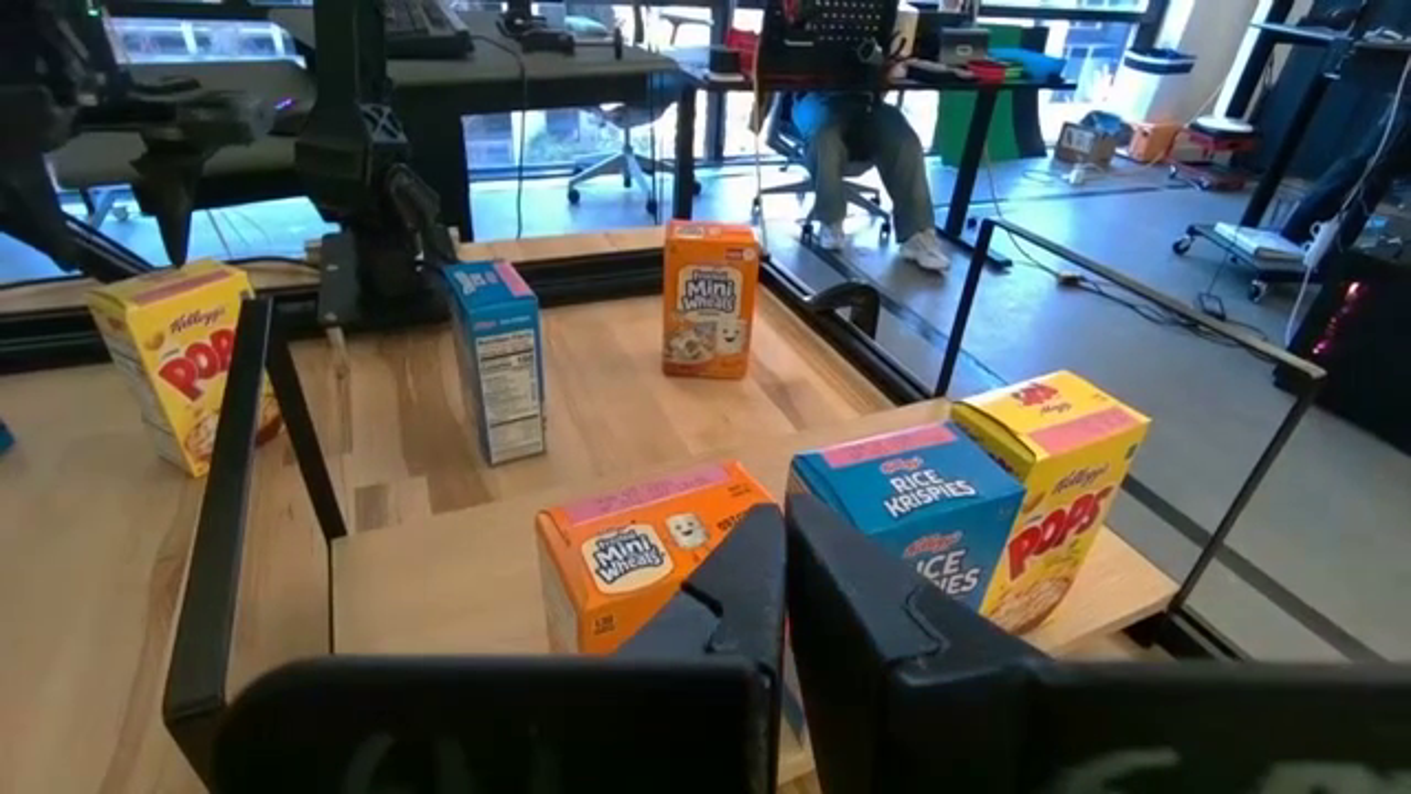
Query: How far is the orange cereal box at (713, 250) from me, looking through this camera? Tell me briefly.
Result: Roughly 55.2 cm from the viewpoint.
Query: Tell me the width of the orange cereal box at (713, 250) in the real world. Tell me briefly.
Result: Something like 7.0 cm.
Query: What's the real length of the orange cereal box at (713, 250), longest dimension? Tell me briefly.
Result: I'd put the orange cereal box at (713, 250) at 12.7 cm.
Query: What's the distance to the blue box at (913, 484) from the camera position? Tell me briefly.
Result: Maybe 24.3 cm.
